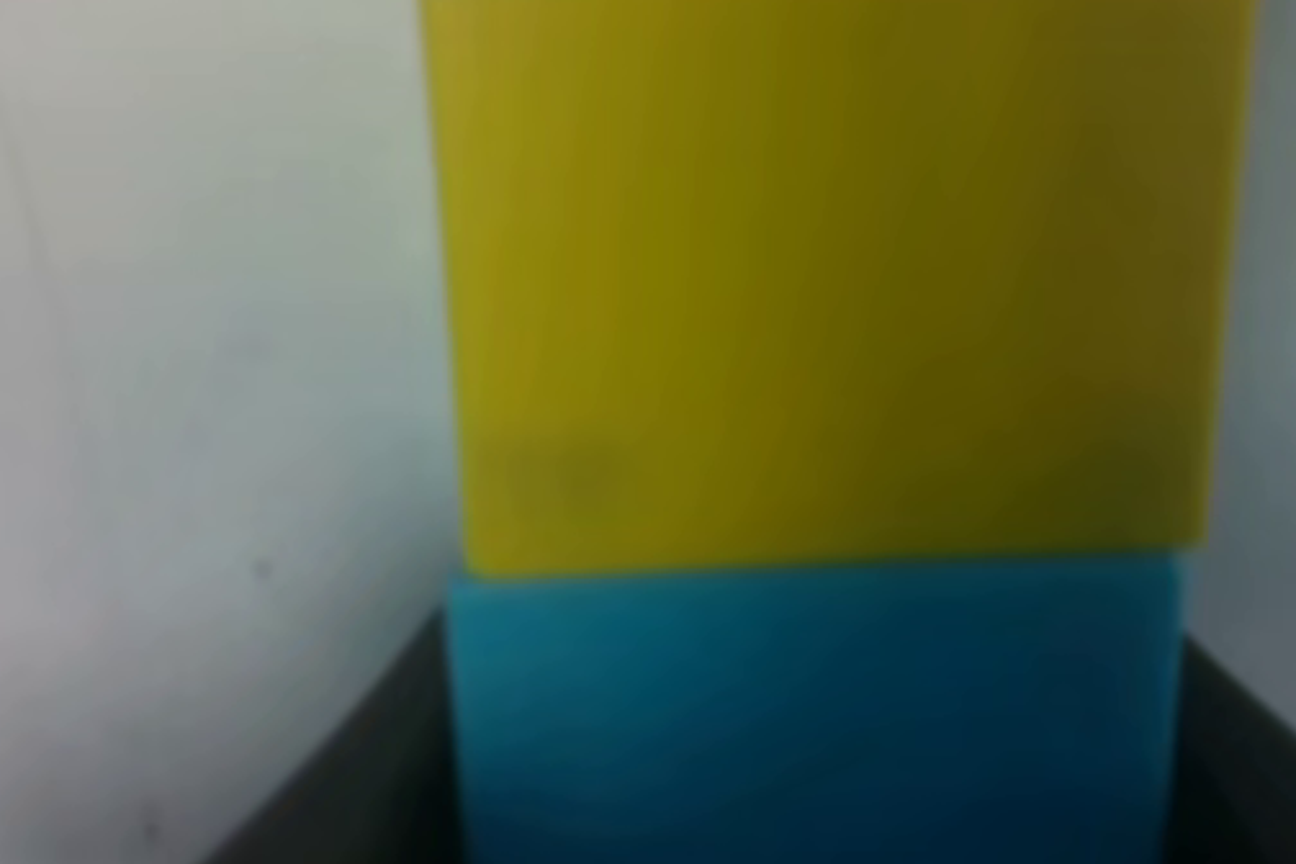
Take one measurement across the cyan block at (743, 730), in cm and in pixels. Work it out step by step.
Physical span ≈ 4.5 cm
Opposite edges: (453, 730), (1171, 730)
Span in the image = 1171 − 453 = 718 px
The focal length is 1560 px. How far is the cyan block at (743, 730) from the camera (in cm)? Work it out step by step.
Distance from the camera = focal length × physical span / span in the image = 1560 × 4.5 / 718 = 9.8 cm
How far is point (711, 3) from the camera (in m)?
0.084
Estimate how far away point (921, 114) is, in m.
0.087
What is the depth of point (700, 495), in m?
0.093
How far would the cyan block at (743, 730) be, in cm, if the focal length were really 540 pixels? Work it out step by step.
Distance from the camera = focal length × physical span / span in the image = 540 × 4.5 / 718 = 3.4 cm
